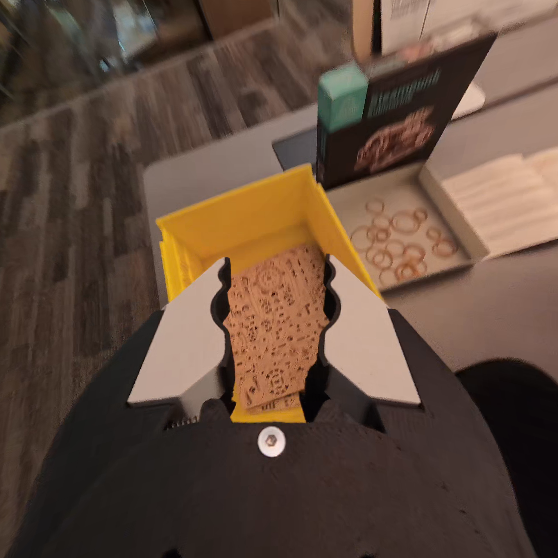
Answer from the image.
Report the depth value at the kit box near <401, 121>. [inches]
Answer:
11.8 inches.
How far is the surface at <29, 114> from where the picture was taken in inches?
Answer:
82.9 inches.
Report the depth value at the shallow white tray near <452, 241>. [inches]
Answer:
13.4 inches.
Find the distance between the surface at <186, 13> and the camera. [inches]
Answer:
79.9 inches.
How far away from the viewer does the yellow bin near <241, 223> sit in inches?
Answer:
13.7 inches.
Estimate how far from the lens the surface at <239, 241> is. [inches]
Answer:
14.9 inches.
